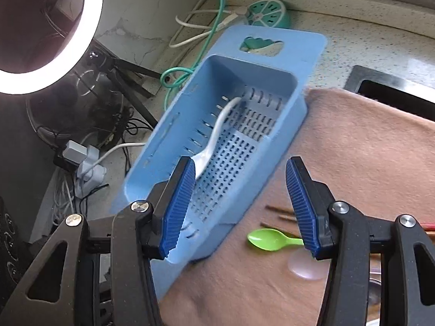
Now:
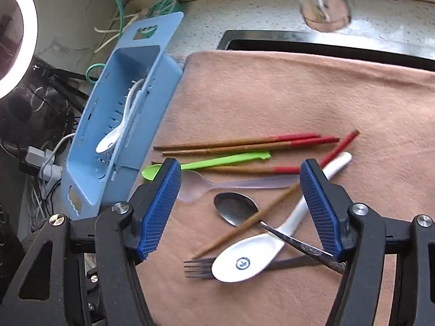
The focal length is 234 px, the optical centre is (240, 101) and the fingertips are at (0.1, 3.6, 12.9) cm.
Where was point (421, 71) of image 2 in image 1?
out of view
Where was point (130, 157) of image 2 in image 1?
[233, 212]
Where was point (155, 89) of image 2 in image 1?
[284, 131]
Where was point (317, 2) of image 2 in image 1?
out of view
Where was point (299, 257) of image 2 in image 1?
out of view
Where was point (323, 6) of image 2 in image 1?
out of view
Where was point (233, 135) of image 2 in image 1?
[380, 215]
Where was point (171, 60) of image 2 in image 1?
[301, 94]
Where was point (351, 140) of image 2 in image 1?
out of view
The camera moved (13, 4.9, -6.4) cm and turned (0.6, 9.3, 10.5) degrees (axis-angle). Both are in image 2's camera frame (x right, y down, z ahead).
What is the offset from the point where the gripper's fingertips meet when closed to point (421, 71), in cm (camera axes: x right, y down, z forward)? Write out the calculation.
Same point in image 1: out of view, so can't triangulate
Depth ≈ 18.2 cm
Right of the camera ≈ 18.2 cm
Down from the camera ≈ -3.1 cm
Offset = (right, down, depth) − fingertips = (18.2, -3.1, 18.2) − (0.1, 3.6, 12.9) = (18.1, -6.7, 5.3) cm
Is that point where the fingertips would close? no
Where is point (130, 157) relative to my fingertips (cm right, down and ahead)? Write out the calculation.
Same point in image 1: (233, 212)
Lens distortion: too large to triangulate
Depth ≈ 29.7 cm
Right of the camera ≈ -15.4 cm
Down from the camera ≈ 7.8 cm
Offset = (right, down, depth) − fingertips = (-15.4, 7.8, 29.7) − (0.1, 3.6, 12.9) = (-15.5, 4.2, 16.8) cm
Is that point where the fingertips would close? no
